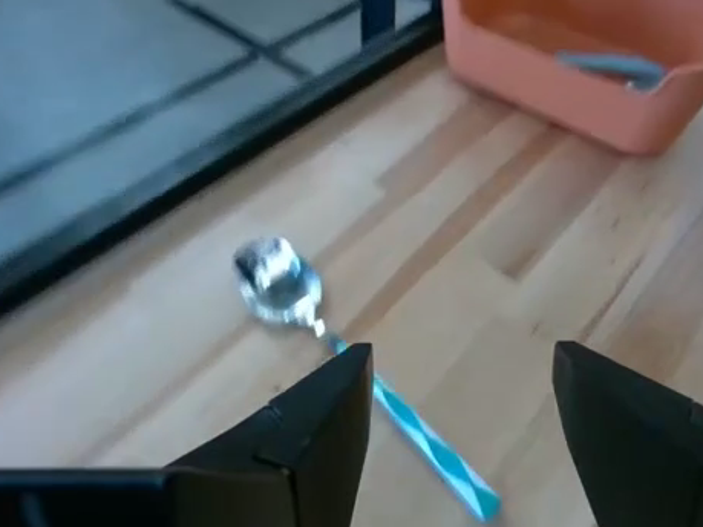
<question>the move, not forward, that aims the claw at the light blue handle at x=483, y=500? Tell me briefly.</question>
<answer>I'd say 1.4 cm to the right and 9.8 cm down.</answer>
<question>the move, not forward, that aims the claw at the orange bin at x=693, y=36? Tell me briefly.</question>
<answer>I'd say 19.1 cm to the right and 10.2 cm up.</answer>
<question>tool tip to the spoon at x=282, y=290, distance please
Tell me briefly.</question>
<answer>Distance is 16.5 cm.</answer>
<question>How far ahead along the tool axis is the orange bin from the TCP? Tell me briefly.</question>
<answer>31.2 cm along the approach axis.</answer>
<question>Along the direction of approach, how far does the light blue handle at x=483, y=500 lie ahead of the tips? Tell me briefly.</question>
<answer>About 6.2 cm.</answer>
